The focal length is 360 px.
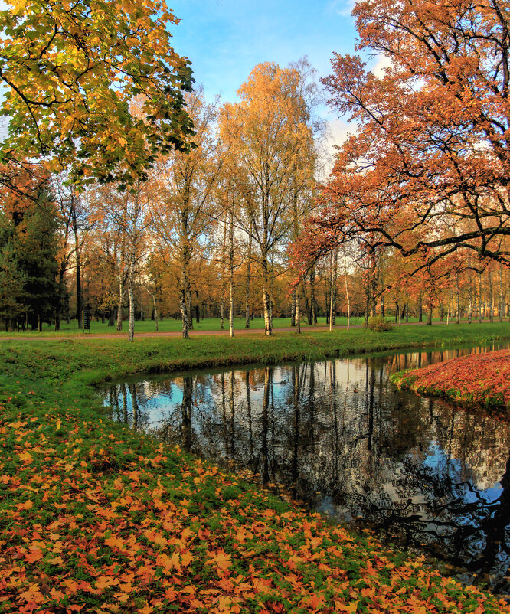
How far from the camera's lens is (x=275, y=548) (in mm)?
3809

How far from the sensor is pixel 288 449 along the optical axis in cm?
848

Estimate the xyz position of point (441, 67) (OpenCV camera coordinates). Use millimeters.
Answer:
(5728, -7350, 10906)

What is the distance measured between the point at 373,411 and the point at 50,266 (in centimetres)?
2921

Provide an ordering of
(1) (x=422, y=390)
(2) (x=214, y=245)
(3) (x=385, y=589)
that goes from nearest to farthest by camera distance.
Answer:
(3) (x=385, y=589) → (1) (x=422, y=390) → (2) (x=214, y=245)

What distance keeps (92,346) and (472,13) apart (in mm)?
20527

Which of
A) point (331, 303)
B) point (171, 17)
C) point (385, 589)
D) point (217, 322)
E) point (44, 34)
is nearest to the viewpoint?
point (385, 589)

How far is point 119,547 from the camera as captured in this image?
11.2 feet

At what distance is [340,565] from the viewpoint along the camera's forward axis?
376cm

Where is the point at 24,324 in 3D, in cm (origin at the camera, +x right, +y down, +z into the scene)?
(-2779, 217, 4288)

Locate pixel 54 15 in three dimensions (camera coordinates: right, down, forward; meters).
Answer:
(-2.49, -3.63, 4.42)

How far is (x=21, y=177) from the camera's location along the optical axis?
1105 cm

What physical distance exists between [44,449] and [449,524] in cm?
654

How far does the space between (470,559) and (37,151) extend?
881 cm

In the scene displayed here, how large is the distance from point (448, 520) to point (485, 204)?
1103 centimetres

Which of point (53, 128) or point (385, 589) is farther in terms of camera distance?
point (53, 128)

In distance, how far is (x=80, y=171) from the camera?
5906 millimetres

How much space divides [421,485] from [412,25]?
1445 centimetres

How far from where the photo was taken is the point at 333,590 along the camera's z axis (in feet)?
10.4

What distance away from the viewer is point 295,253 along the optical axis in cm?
1066

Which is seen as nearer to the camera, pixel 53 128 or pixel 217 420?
pixel 53 128

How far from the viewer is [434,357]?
22.9 m

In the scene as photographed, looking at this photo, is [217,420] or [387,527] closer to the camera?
[387,527]
